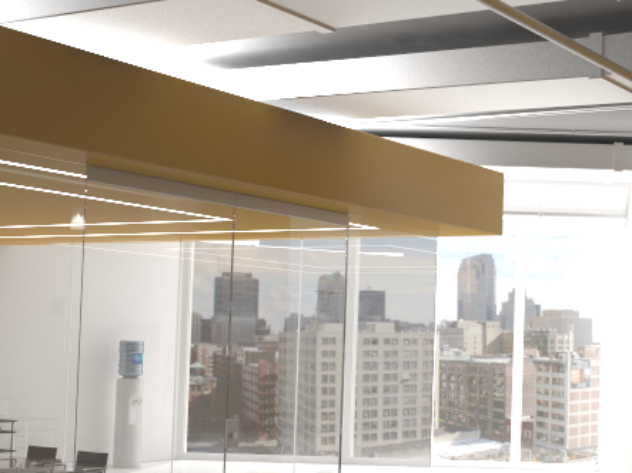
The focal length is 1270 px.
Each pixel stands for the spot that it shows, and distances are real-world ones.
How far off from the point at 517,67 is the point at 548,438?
12.5 metres

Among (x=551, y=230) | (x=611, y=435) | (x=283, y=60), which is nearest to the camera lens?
(x=283, y=60)

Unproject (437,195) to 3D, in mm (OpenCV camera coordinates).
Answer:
(1243, -417, 12942)

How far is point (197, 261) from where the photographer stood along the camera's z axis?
10.7 meters

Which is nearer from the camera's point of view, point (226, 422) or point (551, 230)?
point (226, 422)

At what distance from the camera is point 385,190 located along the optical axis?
39.9ft

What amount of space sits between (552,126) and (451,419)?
8364mm

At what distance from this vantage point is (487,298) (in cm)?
2118

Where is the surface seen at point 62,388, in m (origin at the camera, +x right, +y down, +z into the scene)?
(-1.85, 1.12, 9.50)

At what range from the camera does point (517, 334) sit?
2104cm

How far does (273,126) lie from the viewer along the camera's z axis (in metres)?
10.8

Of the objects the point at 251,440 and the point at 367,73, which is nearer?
the point at 367,73

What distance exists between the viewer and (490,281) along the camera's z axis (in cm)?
2121

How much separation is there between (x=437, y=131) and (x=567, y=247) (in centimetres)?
719

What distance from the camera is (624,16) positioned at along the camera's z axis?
30.5ft

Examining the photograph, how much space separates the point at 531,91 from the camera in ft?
32.3

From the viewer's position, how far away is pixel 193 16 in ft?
27.8

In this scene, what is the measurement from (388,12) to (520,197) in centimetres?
1268

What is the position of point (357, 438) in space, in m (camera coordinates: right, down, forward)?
(0.41, 2.01, 12.56)

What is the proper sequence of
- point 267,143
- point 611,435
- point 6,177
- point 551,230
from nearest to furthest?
point 6,177, point 267,143, point 611,435, point 551,230

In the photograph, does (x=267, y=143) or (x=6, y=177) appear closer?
(x=6, y=177)

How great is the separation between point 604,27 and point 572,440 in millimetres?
12424

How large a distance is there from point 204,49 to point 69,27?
228 centimetres
